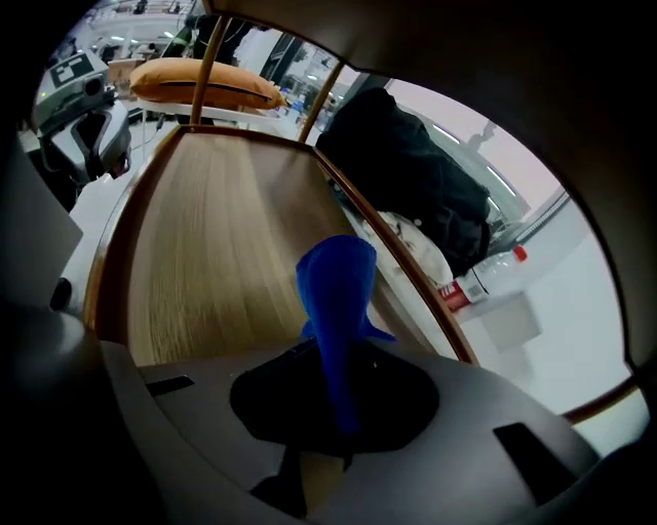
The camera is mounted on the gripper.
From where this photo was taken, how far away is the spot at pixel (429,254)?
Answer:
around 294 millimetres
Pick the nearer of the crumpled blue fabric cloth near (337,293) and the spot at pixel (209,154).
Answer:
the crumpled blue fabric cloth near (337,293)
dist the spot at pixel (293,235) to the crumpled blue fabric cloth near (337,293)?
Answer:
around 95 millimetres
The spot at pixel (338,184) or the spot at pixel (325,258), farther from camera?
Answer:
the spot at pixel (338,184)
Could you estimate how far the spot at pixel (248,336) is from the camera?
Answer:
around 85 millimetres
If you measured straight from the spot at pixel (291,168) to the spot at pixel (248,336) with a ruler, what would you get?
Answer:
around 269 millimetres
